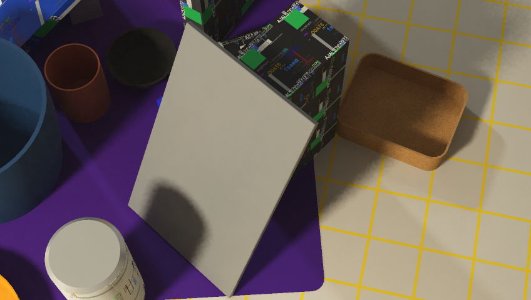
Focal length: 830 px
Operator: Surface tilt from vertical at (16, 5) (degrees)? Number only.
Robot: 49
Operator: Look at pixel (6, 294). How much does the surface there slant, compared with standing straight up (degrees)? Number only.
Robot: 89
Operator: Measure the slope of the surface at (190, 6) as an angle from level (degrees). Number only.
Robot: 90
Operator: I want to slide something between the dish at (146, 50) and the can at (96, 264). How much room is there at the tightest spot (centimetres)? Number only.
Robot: 18.2
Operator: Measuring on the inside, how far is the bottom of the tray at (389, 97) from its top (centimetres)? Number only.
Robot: 2.7
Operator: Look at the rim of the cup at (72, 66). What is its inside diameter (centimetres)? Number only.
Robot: 5.1
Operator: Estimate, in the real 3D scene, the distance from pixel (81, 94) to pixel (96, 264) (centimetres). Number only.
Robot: 21.0
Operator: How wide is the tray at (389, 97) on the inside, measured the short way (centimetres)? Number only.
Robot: 8.9
